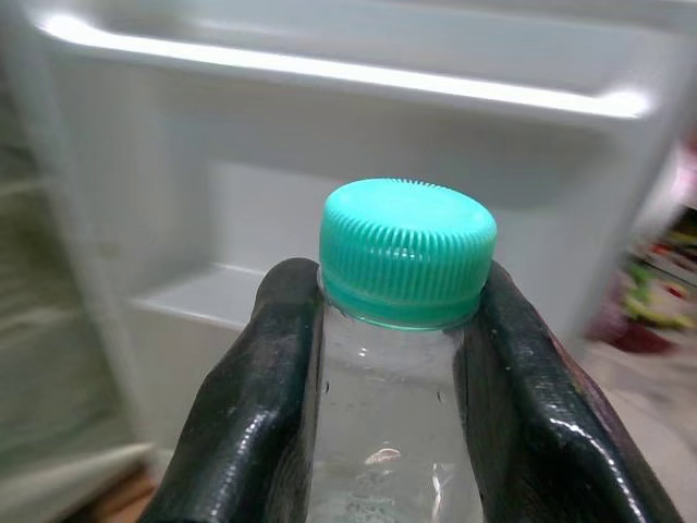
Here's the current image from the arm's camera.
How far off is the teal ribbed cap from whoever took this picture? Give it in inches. 2.6
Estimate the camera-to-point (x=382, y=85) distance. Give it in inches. 9.3
